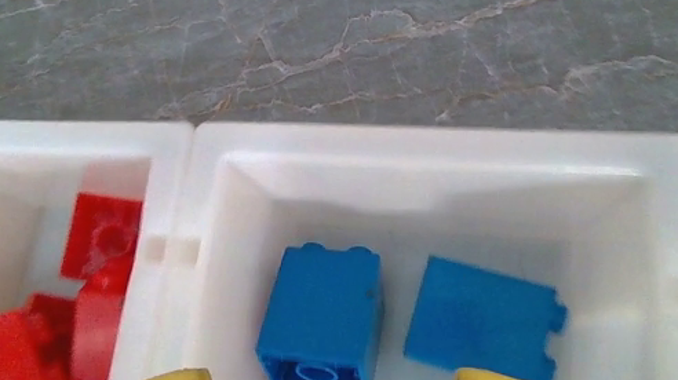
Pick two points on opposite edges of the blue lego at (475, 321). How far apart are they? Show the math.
True size ≈ 3.9 cm
Edges: (415, 306), (548, 339)
Size in pixels = sqrt((548 - 415)^2 + (339 - 306)^2) = 137 px
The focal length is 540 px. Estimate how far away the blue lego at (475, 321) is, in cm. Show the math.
Depth = focal length * true size / size in pixels = 540 * 3.9 / 137 = 15.4 cm
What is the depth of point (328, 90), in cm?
22.8
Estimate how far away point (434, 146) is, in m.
0.129
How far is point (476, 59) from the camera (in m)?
0.218
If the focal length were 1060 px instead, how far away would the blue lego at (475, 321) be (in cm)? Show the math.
Depth = focal length * true size / size in pixels = 1060 * 3.9 / 137 = 30.2 cm
